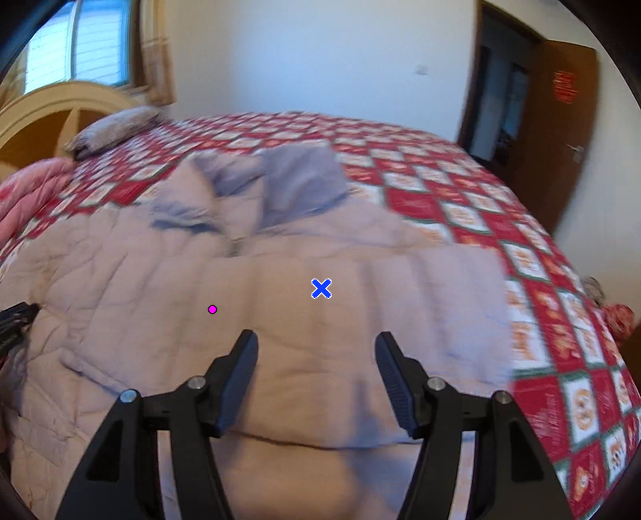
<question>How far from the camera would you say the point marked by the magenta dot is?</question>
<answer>16.7 cm</answer>
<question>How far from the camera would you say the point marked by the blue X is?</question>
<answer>18.4 cm</answer>
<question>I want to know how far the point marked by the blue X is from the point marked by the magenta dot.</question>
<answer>8.3 cm</answer>
